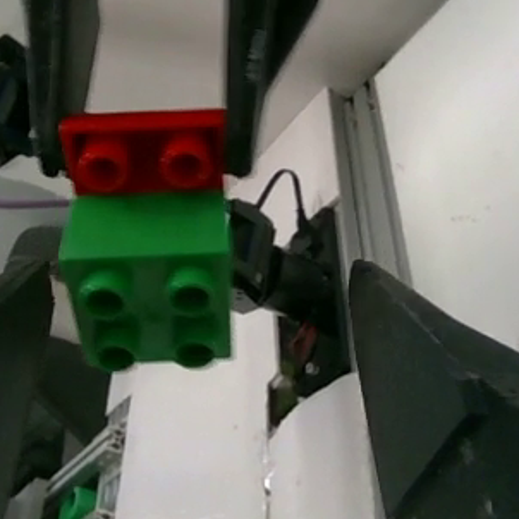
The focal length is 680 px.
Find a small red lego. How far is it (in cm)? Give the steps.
Position in the image: (119, 153)
Endpoints: (66, 156), (223, 150)
Apparent size = √((223 − 66)² + (156 − 150)²) = 157 px
Physical size ≈ 3.1 cm
Distance = focal length × physical size / apparent size = 680 × 3.1 / 157 = 13.4 cm
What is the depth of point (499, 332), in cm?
46.5
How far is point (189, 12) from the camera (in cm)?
77.8
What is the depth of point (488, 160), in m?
0.548
